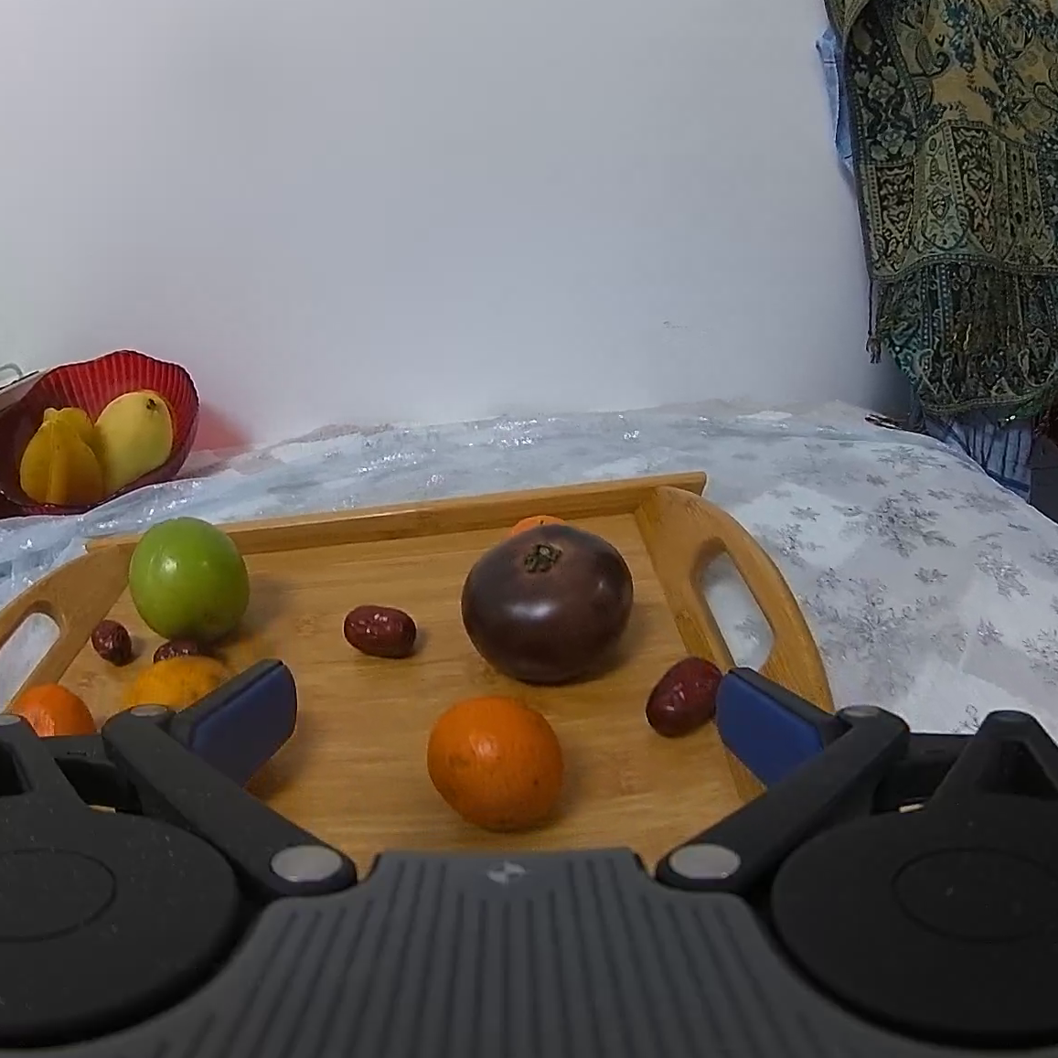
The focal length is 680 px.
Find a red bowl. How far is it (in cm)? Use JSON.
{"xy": [82, 384], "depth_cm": 62.6}
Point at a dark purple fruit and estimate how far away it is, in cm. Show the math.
Position in the image: (550, 599)
Endpoints: (462, 603), (632, 603)
Size in pixels = 632 − 462 = 170 px
Physical size ≈ 6.5 cm
Distance from the camera = focal length × physical size / size in pixels = 680 × 6.5 / 170 = 26.0 cm
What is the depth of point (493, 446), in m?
0.542
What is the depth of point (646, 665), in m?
0.261
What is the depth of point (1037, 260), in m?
0.515
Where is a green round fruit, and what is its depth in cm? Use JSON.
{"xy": [188, 574], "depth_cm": 27.8}
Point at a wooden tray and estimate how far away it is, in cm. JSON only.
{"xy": [351, 776], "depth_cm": 22.4}
